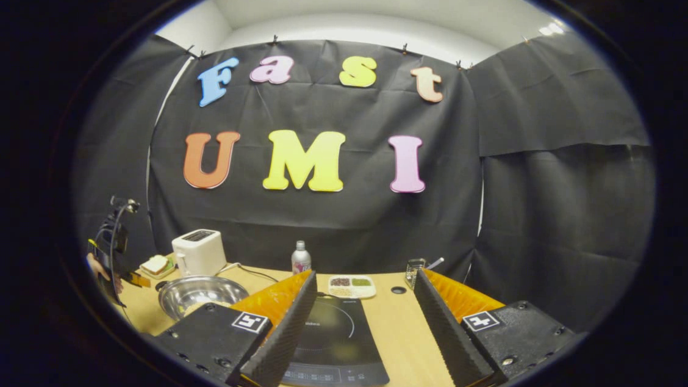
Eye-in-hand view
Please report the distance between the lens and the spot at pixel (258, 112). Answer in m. 0.825 metres
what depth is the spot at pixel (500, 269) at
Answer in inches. 25.0 inches
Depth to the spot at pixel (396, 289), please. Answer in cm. 58.9 centimetres
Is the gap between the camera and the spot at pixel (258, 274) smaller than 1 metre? yes
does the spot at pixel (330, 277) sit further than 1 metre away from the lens no
